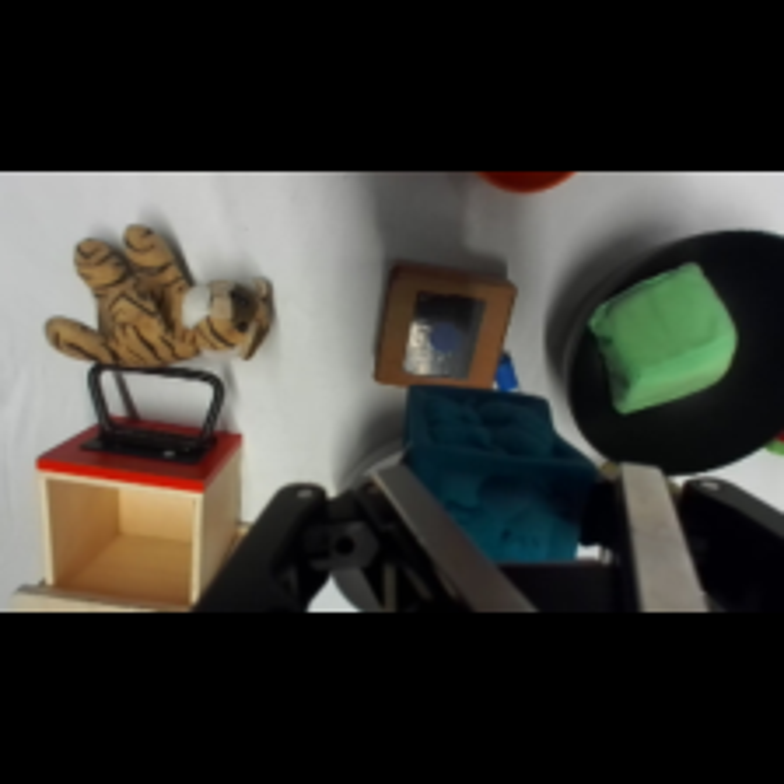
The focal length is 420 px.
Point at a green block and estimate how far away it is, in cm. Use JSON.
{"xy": [663, 337], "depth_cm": 30.1}
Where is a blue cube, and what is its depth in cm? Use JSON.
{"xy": [491, 463], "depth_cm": 12.0}
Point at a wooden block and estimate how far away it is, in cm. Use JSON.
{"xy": [442, 327], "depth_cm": 30.2}
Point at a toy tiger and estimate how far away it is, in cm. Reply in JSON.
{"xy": [159, 306], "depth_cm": 30.3}
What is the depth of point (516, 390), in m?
0.351
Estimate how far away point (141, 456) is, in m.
0.320
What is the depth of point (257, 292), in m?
0.317
